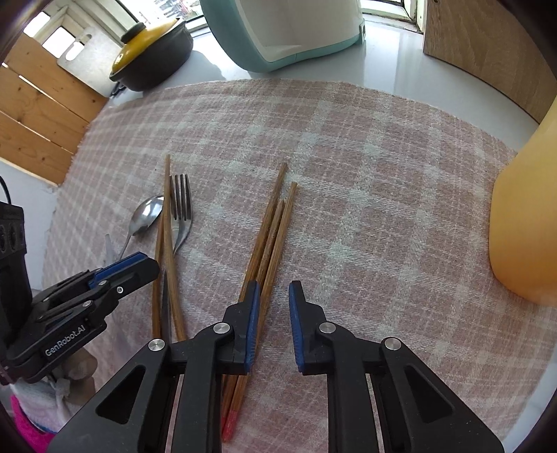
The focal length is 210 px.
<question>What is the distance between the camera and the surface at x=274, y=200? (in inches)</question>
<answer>5.8 inches</answer>
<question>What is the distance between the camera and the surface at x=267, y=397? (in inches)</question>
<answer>4.7 inches</answer>
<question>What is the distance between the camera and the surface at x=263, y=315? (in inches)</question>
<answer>5.2 inches</answer>
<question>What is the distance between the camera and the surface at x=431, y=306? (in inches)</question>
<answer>4.1 inches</answer>
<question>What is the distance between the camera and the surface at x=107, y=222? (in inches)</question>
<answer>8.3 inches</answer>
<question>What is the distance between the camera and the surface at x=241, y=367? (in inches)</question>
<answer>2.6 inches</answer>
